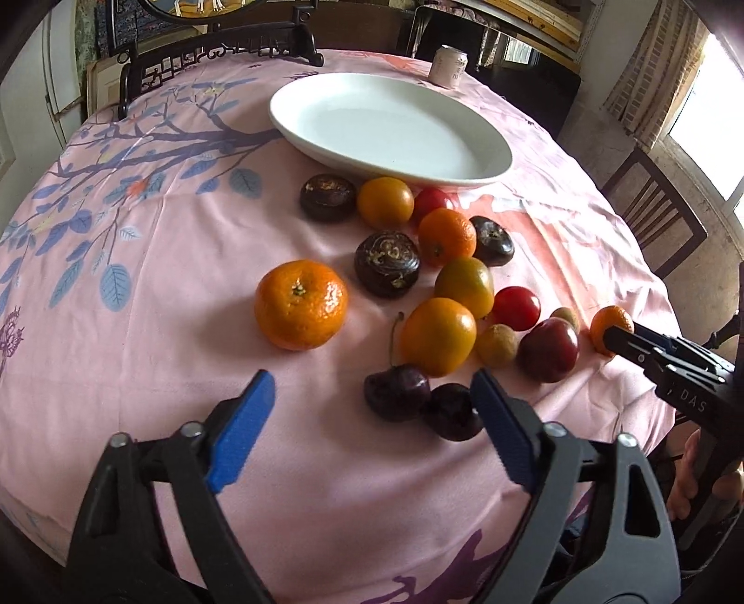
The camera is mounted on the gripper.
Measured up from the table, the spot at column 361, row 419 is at 0.0 centimeters.
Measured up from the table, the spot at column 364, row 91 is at 2.3 centimeters.
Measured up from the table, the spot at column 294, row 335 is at 2.1 centimeters.
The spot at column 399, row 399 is 1.8 centimeters above the table.
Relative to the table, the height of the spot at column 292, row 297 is 2.9 centimeters.
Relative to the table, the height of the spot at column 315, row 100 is 2.0 centimeters.
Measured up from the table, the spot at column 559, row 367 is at 2.2 centimeters.
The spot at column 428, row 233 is 2.0 centimeters above the table.
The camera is 13.6 centimeters above the table.
